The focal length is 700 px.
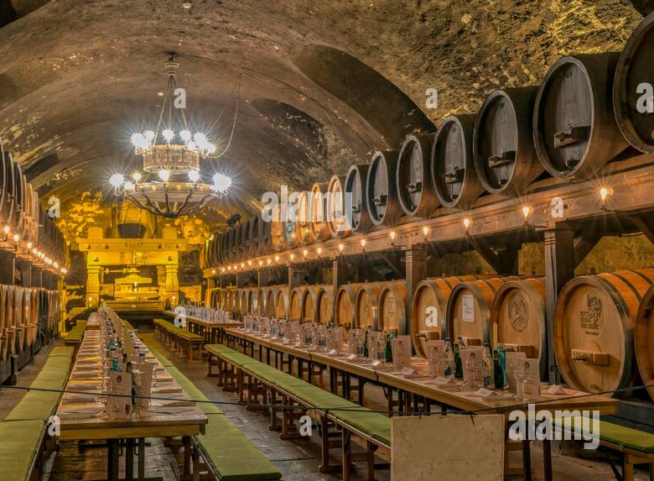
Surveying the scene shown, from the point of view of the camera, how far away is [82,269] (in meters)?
25.8

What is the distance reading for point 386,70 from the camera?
26.7ft

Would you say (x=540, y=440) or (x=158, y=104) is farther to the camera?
(x=158, y=104)

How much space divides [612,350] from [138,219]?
24.0m

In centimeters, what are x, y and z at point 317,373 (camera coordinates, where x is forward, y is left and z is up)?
(1043, 15, -197)

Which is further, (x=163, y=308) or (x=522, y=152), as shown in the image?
(x=163, y=308)

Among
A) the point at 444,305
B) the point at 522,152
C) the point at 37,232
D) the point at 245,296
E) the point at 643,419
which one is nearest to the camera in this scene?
the point at 643,419

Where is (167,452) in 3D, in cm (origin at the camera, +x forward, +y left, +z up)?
(547, 126, -166)

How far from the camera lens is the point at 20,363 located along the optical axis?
10159 mm

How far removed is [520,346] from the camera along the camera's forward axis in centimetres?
494

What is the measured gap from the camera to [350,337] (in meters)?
6.45

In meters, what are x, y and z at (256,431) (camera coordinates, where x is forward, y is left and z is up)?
(6.08, 0.61, -1.66)

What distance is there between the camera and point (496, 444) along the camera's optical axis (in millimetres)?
2759

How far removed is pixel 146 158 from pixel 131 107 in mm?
2316

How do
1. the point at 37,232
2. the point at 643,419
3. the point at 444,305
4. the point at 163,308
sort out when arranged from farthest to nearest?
1. the point at 163,308
2. the point at 37,232
3. the point at 444,305
4. the point at 643,419

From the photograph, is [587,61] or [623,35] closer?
[587,61]

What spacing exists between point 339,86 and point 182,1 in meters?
2.41

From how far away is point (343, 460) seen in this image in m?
4.27

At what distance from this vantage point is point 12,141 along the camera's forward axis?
478 inches

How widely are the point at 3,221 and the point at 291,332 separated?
349cm

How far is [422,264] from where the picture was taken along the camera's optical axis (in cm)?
704

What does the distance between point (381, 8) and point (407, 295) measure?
115 inches

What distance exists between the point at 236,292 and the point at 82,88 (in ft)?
20.1
